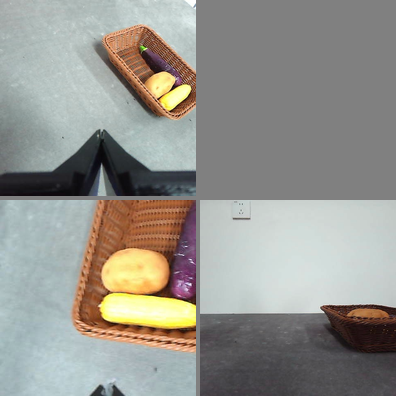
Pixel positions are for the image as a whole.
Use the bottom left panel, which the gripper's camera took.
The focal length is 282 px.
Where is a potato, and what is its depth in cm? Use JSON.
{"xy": [134, 271], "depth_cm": 34.8}
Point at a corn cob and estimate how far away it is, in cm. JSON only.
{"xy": [151, 312], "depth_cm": 34.9}
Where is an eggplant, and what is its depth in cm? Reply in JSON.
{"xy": [191, 251], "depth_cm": 34.7}
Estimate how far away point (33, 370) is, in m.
0.443
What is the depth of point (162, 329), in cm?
36.1
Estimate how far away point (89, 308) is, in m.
0.384
